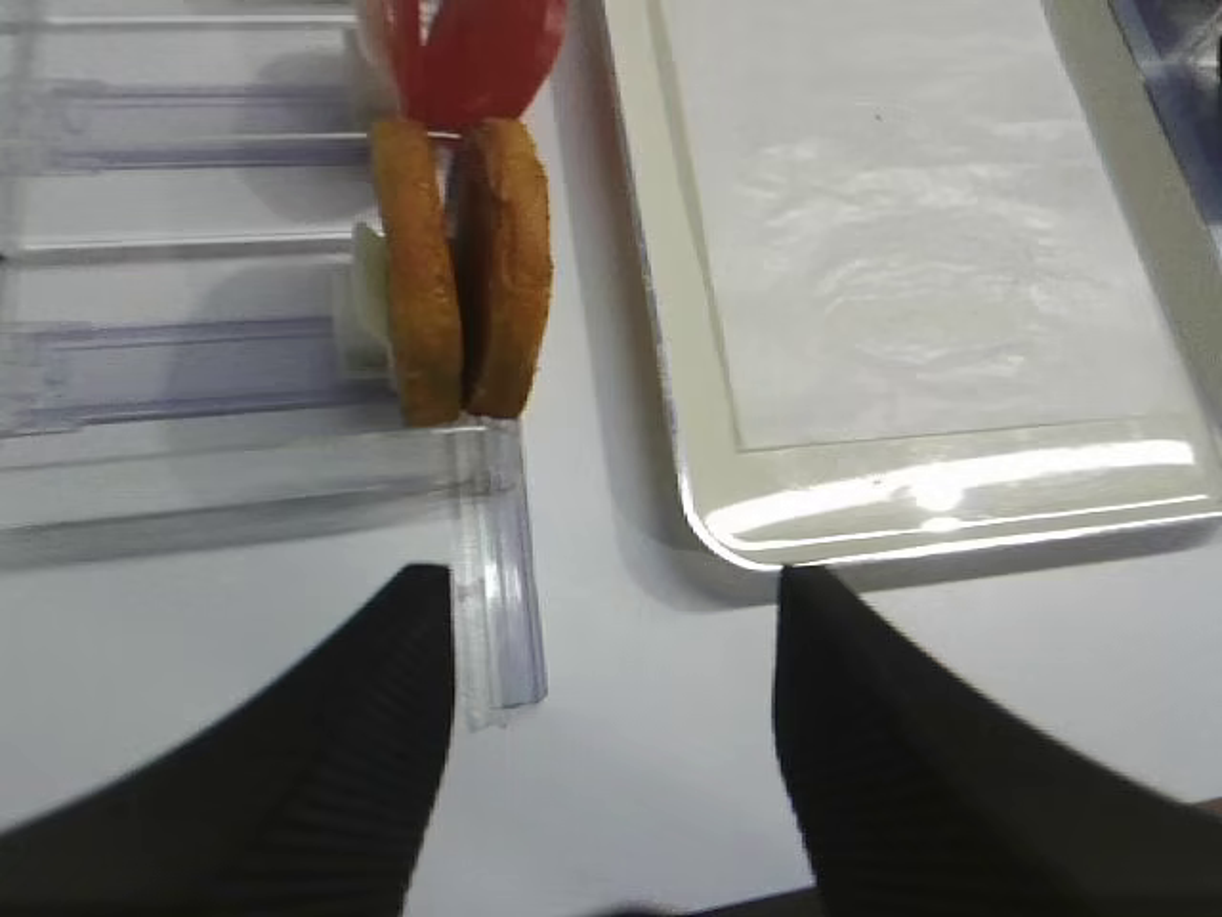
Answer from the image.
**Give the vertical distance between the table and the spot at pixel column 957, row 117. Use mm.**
0 mm.

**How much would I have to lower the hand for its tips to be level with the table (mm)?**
207 mm.

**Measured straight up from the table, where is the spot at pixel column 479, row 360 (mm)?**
71 mm.

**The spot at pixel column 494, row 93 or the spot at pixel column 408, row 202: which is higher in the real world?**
The spot at pixel column 408, row 202.

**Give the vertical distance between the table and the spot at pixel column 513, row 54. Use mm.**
57 mm.

